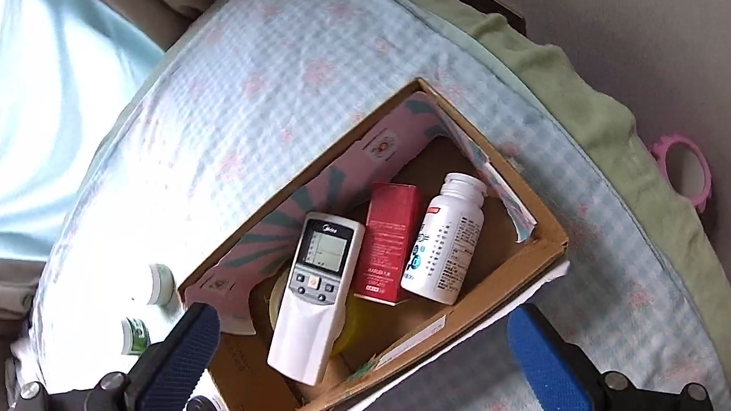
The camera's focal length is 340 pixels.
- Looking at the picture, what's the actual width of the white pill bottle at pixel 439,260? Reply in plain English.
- 49 millimeters, roughly.
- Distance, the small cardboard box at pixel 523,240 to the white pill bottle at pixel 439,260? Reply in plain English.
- Just about 76 millimeters.
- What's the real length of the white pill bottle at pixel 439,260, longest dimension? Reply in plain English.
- Estimated 108 millimeters.
